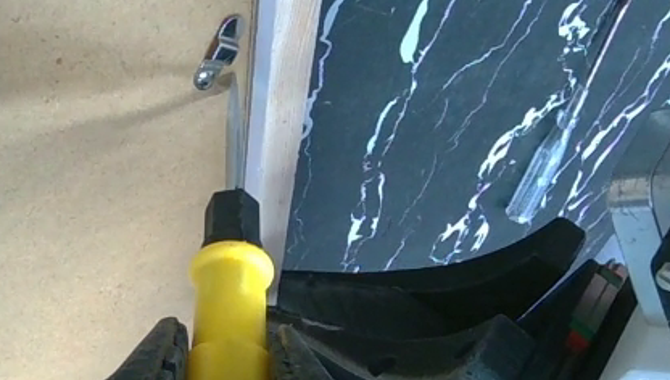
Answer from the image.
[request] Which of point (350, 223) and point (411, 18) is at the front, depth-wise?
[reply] point (411, 18)
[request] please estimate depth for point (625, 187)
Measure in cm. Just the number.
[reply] 15.5
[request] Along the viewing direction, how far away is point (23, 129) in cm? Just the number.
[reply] 16.5
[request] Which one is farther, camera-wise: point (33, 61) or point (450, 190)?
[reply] point (450, 190)
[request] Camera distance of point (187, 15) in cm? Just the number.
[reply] 17.8
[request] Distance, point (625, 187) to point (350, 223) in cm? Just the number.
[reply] 17.4
